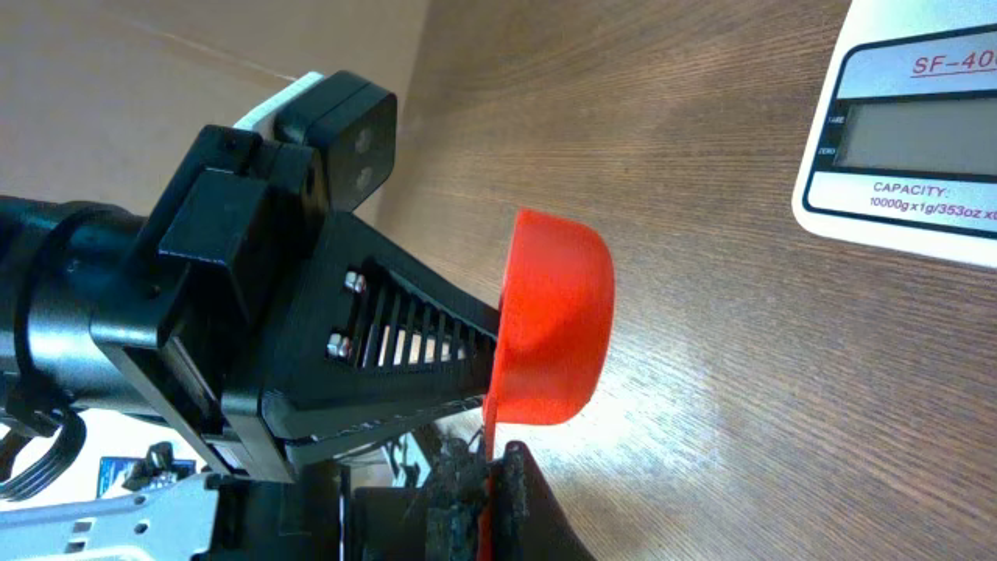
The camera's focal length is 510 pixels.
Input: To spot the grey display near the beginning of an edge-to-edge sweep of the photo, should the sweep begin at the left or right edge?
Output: right
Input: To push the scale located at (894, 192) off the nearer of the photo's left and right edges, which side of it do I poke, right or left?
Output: left
